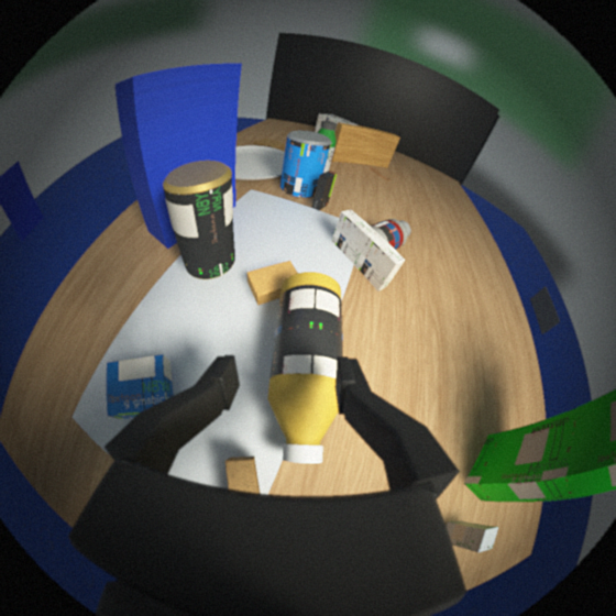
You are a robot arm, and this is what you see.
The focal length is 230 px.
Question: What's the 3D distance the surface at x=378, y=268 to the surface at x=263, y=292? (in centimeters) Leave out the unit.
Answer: 14.1

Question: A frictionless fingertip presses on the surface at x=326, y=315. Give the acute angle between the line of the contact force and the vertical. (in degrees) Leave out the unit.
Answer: 17

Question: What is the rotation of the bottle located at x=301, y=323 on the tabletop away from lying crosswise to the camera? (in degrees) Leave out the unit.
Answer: 87

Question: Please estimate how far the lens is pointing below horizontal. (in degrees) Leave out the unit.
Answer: 56

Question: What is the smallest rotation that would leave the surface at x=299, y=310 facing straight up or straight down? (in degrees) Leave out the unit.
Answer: 26

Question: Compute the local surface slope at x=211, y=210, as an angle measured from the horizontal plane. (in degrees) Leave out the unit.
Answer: 90

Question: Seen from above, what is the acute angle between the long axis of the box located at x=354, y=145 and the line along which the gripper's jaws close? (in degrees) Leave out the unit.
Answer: 22

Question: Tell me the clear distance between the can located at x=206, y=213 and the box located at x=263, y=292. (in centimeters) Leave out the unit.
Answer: 2.7

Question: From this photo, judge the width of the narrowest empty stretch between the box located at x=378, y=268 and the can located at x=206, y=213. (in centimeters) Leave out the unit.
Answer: 13.8

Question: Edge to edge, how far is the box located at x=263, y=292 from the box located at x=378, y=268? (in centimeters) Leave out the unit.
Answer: 8.6

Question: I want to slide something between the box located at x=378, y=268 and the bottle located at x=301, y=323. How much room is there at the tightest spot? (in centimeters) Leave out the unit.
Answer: 7.3

